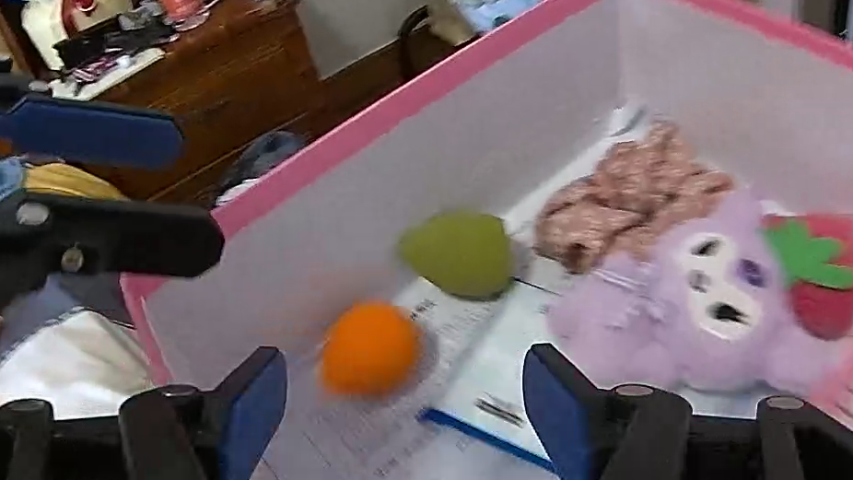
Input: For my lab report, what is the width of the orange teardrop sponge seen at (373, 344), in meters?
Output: Somewhere near 0.041 m.
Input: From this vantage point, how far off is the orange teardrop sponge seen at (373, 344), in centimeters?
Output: Estimated at 29.3 cm.
